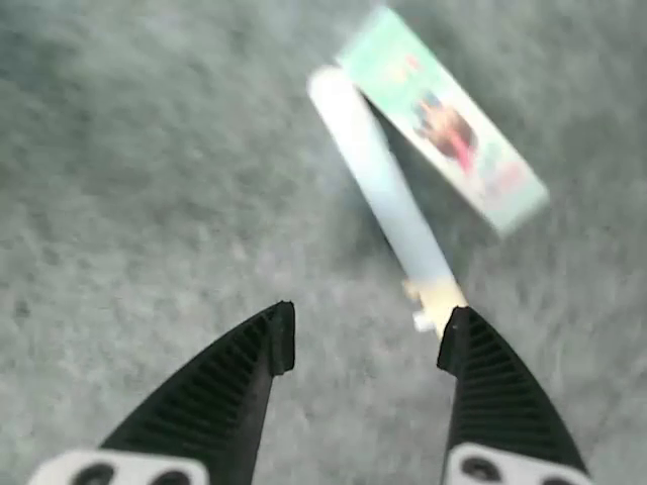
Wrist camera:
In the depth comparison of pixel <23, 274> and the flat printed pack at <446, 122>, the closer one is the flat printed pack at <446, 122>.
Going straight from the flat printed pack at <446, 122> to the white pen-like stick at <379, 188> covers 1.0 inches.
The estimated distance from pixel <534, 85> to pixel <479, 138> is 0.8 inches.
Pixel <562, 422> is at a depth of 3.3 inches.
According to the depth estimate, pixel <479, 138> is 4.7 inches from the camera.
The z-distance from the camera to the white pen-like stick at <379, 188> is 5.1 inches.
